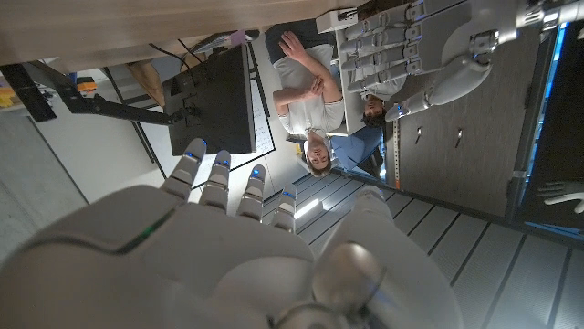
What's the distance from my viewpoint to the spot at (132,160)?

1942 mm

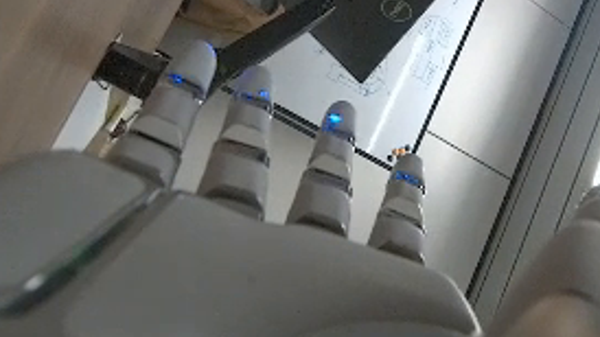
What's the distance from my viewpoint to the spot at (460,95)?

2305 mm

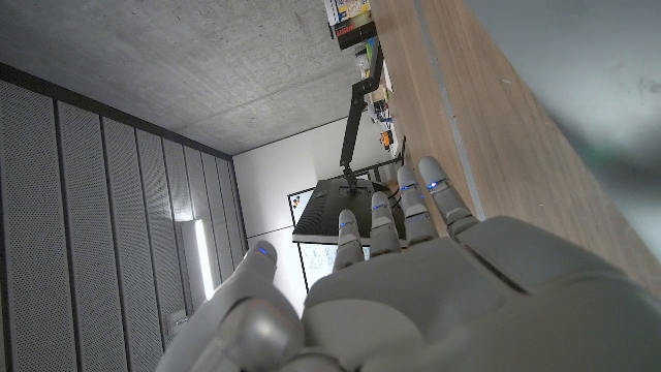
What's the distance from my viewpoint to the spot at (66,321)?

1017 mm

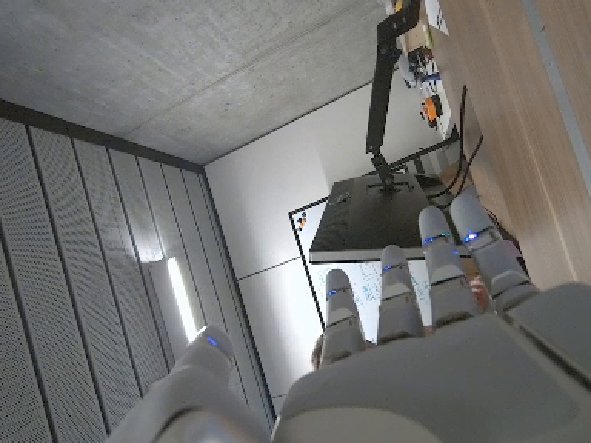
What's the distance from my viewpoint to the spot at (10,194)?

1437 mm

